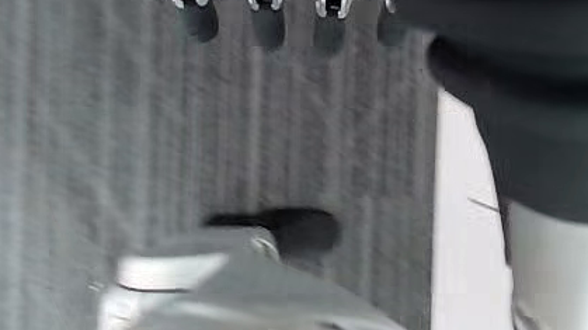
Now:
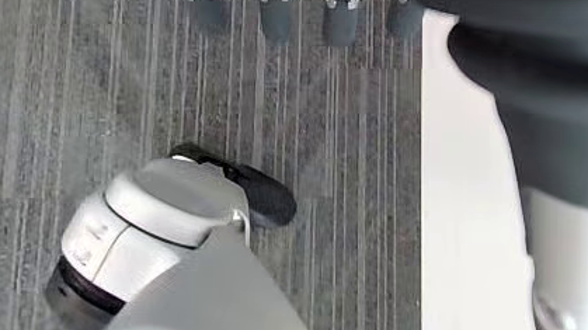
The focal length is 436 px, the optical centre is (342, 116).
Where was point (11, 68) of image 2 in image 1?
[7, 227]
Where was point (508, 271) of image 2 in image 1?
out of view
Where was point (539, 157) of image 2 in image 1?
on the gripper
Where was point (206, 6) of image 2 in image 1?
moved
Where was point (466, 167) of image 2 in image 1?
out of view
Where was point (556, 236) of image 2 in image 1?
on the gripper
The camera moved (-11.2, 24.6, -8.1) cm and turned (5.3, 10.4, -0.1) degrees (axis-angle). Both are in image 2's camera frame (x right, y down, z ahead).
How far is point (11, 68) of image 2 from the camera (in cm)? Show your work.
In image 1: (7, 227)
Lens distortion: small
With the camera's turn undone = (7, 227) rotated by (-5.3, -10.4, 0.1) degrees = (-156, 296)
Shift in y = 296 - 68 = 228 px
Pixels from centre = 296 - 116 = 180 px
Depth = (focal length * move down - pixels from centre * move ahead) / shift = (436 * 24.6 - 180 * (-8.1)) / 228 = (10725.6 - (-1458)) / 228 = 12183.6 / 228 = 53.4 cm
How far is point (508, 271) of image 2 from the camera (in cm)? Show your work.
In image 1: out of view, so can't triangulate
Depth by eye: about 48.0 cm
